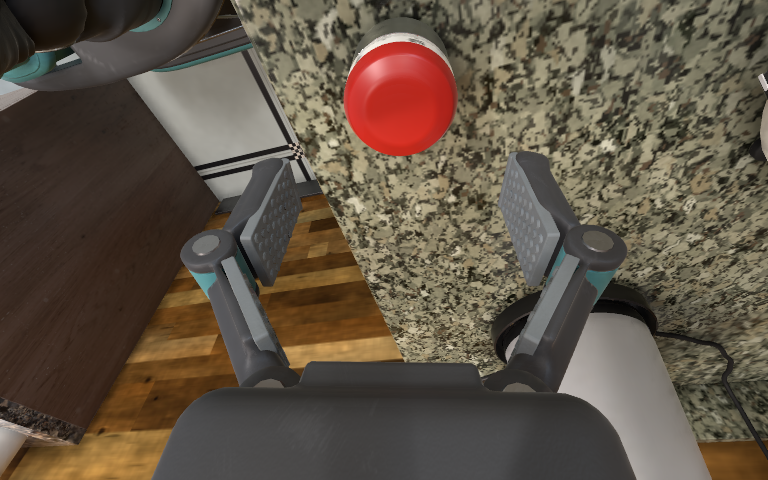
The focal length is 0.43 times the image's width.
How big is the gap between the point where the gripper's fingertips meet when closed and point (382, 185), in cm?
16.0

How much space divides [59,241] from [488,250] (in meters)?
0.966

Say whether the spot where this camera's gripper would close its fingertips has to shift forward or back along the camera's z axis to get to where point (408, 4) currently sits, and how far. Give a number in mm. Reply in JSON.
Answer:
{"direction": "forward", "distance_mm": 66}

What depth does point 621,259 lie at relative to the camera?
0.088 meters

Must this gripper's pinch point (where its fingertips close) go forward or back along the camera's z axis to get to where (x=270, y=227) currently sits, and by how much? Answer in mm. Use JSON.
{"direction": "back", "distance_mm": 20}

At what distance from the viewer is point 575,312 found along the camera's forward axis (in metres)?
0.086

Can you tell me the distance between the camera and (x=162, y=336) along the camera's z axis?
3.086 ft

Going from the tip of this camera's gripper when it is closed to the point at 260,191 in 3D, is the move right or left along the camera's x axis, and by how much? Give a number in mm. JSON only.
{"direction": "left", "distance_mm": 47}

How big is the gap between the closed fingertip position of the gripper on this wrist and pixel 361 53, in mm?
92

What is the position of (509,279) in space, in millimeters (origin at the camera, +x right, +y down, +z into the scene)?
(135, 43, 375)

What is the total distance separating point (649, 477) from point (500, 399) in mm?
324

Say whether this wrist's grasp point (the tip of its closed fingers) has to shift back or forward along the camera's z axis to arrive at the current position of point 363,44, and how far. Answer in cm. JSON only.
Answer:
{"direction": "forward", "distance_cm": 5.8}

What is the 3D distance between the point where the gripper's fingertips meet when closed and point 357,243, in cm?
21.2

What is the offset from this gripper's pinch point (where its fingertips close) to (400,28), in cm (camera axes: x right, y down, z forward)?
(0.4, -9.3, 5.1)

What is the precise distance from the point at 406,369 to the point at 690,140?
0.308 m

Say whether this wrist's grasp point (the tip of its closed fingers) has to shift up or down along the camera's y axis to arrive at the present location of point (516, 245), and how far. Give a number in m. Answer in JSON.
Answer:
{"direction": "down", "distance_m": 0.022}

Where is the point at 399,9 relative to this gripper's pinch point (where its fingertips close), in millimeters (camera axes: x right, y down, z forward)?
(4, -115, 68)

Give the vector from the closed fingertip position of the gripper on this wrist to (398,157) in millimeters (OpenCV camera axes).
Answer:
(6, -45, 138)

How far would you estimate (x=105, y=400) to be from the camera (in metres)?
0.840

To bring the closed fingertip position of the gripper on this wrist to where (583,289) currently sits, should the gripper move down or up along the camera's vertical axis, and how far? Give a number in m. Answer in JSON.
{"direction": "down", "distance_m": 0.032}
